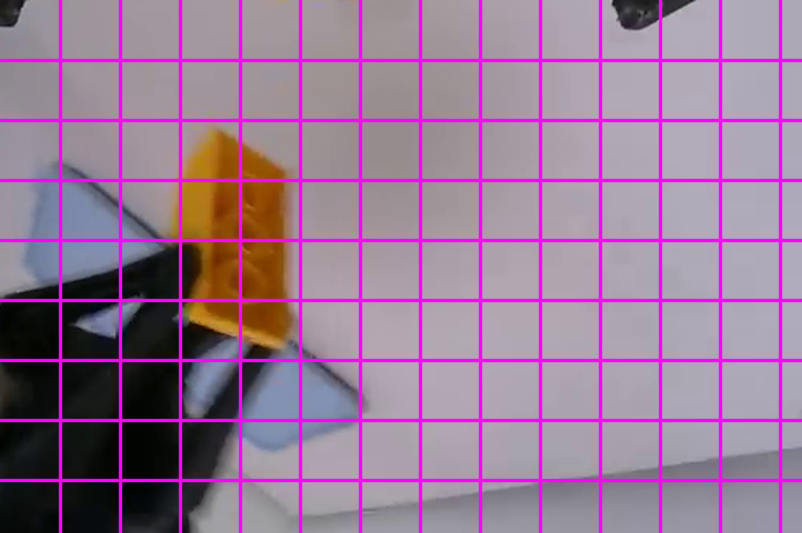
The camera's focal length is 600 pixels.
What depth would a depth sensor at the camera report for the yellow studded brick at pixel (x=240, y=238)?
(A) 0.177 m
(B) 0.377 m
(A) 0.177 m

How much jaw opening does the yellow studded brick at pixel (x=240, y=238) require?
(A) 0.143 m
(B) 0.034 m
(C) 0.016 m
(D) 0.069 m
(B) 0.034 m

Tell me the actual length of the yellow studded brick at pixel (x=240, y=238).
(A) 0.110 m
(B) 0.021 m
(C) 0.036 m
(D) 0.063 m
(D) 0.063 m

